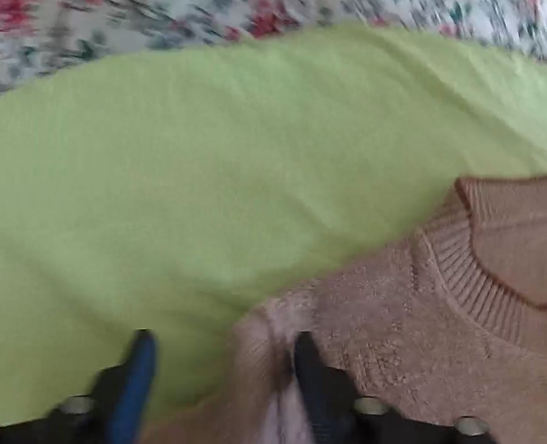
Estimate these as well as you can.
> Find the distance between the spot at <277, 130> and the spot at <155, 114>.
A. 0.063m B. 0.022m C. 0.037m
A. 0.063m
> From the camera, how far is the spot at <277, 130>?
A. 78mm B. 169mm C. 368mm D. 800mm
B. 169mm
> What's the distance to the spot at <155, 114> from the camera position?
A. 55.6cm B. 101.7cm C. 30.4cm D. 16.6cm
D. 16.6cm
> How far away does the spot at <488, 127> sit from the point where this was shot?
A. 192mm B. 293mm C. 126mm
A. 192mm
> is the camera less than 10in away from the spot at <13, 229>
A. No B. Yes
B. Yes
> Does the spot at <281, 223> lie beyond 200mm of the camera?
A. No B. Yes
A. No
